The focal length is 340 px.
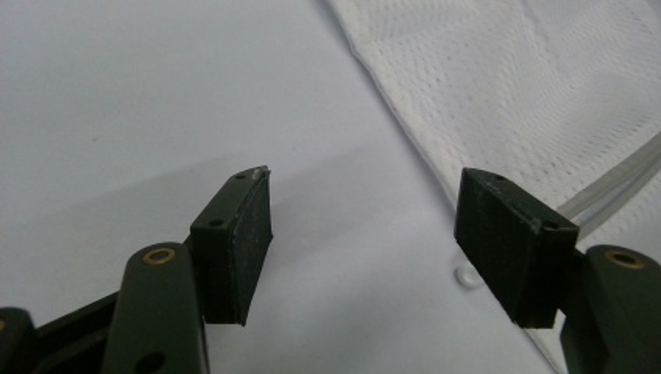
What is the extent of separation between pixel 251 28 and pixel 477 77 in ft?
0.41

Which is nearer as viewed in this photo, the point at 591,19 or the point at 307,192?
the point at 307,192

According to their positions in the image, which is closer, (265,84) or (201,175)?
(201,175)

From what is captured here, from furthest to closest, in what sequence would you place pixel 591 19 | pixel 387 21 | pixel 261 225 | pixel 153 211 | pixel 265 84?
pixel 591 19, pixel 387 21, pixel 265 84, pixel 153 211, pixel 261 225

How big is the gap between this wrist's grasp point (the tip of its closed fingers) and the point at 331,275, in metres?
0.04

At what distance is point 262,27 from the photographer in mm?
156

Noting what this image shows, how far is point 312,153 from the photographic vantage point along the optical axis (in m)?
0.14

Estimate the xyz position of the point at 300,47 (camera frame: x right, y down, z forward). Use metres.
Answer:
(-0.014, -0.066, 0.159)

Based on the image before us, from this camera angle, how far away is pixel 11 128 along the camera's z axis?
11.2cm

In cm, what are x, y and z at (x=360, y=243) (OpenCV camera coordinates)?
(1.2, 2.2, 13.3)

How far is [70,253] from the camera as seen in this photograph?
10.5 centimetres

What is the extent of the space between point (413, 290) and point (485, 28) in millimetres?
170

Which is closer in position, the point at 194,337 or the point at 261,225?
the point at 194,337

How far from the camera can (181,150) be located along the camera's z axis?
0.12 m

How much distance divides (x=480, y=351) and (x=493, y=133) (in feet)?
0.35

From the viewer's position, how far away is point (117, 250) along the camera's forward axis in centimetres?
10.9

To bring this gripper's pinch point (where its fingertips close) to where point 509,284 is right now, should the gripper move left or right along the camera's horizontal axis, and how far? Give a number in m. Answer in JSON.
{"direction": "right", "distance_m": 0.031}

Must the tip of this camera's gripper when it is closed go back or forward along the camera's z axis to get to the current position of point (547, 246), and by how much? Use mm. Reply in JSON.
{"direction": "back", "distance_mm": 43}

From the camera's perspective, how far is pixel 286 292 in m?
0.12

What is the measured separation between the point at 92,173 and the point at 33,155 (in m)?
0.02

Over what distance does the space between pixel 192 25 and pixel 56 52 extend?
5.1 centimetres

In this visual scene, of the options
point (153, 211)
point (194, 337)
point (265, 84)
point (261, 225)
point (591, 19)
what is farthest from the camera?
point (591, 19)

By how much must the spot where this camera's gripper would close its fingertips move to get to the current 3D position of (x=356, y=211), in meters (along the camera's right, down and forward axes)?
(0.000, 0.008, 0.026)

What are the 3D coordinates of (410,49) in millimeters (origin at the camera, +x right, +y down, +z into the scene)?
(43, -74, 182)

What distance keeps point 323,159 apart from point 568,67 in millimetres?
192

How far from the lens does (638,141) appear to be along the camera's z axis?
0.22m

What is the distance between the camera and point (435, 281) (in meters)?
0.14
